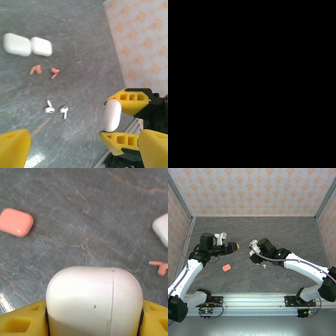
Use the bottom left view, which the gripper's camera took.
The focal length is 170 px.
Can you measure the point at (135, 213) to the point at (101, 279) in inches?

approx. 10.3 inches

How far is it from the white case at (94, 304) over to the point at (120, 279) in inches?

approx. 0.6 inches

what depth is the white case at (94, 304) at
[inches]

approx. 2.6 inches

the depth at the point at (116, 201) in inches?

approx. 12.3 inches

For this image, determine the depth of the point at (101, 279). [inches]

approx. 2.7 inches

